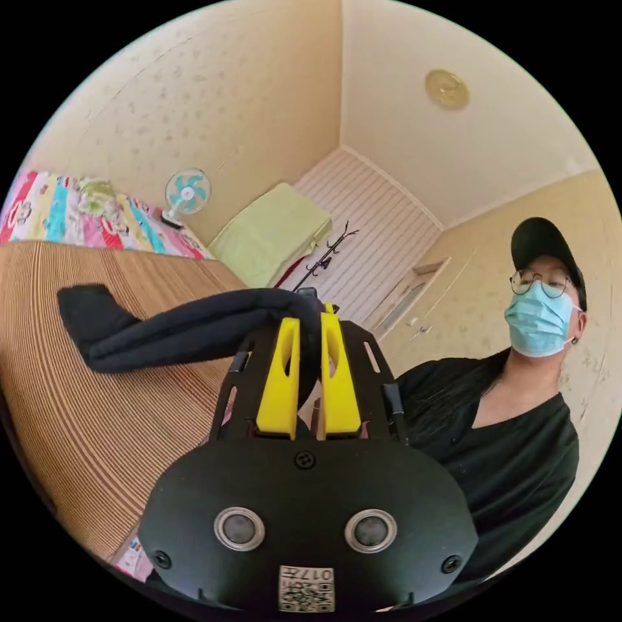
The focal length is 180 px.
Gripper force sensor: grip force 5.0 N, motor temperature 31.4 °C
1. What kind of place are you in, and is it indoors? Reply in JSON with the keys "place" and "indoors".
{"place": "bedroom", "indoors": true}
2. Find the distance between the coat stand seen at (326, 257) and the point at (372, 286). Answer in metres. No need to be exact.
0.8 m
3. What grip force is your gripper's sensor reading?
My gripper's sensor is reading a grip force of 5.0 N.
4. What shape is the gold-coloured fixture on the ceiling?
The gold-coloured fixture is round.
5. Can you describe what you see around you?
I'm in a room with patterned beige walls, and my yellow-tipped gripper is holding a long piece of dark cloth over a brown striped mat. A person in a black cap, glasses and a blue face mask is to the right. Further back there are a fan, something covered in light green, and a black stand with hooks.
